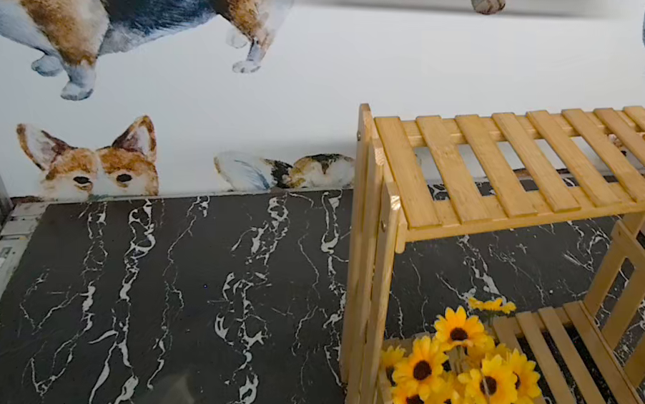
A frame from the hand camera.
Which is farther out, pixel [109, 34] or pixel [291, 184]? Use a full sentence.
Looking at pixel [109, 34] and pixel [291, 184], the one further back is pixel [291, 184].

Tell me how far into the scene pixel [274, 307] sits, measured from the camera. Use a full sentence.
In camera coordinates, pixel [274, 307] has a depth of 57.1 cm.

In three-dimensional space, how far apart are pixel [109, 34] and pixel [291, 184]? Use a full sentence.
Pixel [109, 34] and pixel [291, 184] sit about 28.8 cm from each other.

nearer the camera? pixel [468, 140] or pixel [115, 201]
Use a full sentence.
Checking pixel [468, 140] against pixel [115, 201], the one with less depth is pixel [468, 140].

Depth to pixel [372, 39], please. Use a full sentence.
In camera coordinates, pixel [372, 39] has a depth of 59.4 cm.

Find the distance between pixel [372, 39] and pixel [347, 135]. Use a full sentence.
The Euclidean distance from pixel [372, 39] to pixel [347, 135] measures 14.2 cm.

